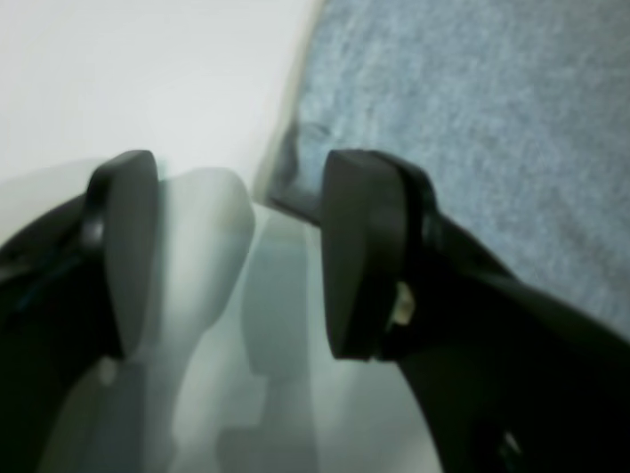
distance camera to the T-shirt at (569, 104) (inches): 8.0
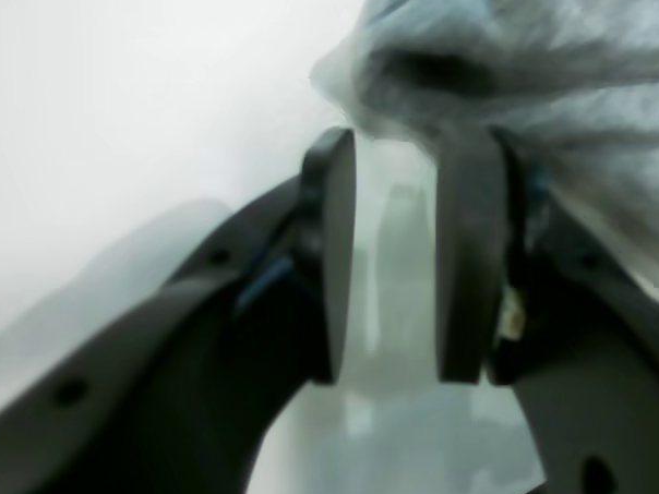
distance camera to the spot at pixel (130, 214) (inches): 6.0
